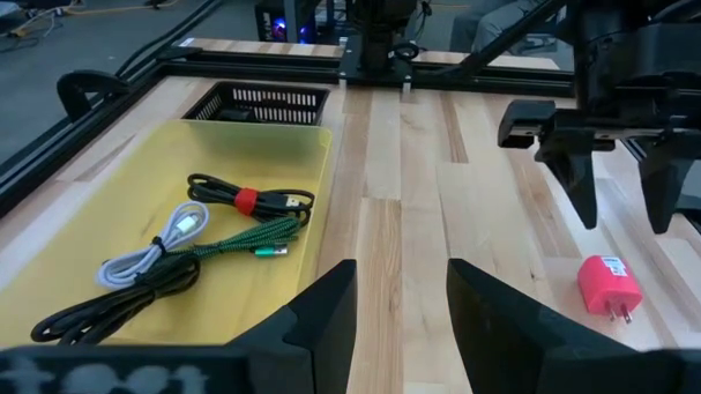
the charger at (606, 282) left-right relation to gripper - Right
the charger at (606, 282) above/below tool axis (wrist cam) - Down: 0.10 meters
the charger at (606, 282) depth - 0.30 meters
